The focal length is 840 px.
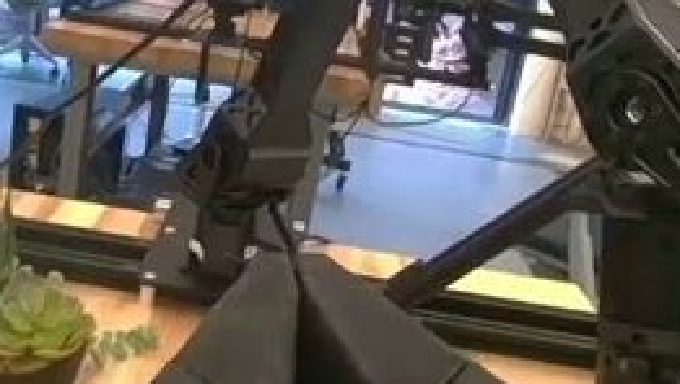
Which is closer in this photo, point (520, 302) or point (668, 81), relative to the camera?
point (668, 81)

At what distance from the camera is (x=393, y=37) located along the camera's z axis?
209.7 cm

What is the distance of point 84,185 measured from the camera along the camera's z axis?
2.052 m

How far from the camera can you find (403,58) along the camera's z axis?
2104 mm

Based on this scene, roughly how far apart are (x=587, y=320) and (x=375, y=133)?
3.768m

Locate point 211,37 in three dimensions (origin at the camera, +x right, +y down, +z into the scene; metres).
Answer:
(-0.288, -0.343, 1.832)

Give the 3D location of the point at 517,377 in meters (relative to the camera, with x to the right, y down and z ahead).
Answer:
(0.135, 0.144, 0.691)

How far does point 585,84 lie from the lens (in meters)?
0.406

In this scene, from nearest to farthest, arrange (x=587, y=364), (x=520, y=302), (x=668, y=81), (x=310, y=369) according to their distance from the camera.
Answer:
(x=310, y=369)
(x=668, y=81)
(x=587, y=364)
(x=520, y=302)

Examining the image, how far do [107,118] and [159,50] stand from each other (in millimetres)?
534

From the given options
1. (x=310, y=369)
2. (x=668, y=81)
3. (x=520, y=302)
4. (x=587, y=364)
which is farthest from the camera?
(x=520, y=302)

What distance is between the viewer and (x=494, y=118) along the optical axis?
4.942 m

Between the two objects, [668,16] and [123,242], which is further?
[123,242]

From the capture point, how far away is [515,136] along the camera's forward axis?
4896 millimetres

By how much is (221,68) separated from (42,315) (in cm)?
138.8

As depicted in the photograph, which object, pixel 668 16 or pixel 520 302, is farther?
pixel 520 302

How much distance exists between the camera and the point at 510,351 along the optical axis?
0.721 m

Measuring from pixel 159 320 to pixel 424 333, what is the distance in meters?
0.598

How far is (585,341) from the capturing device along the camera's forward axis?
745mm

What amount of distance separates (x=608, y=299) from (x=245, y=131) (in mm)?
320

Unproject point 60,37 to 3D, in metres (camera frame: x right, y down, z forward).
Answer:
(-0.637, -0.352, 1.837)

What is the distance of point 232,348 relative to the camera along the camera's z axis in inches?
2.99

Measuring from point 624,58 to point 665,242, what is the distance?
84 millimetres
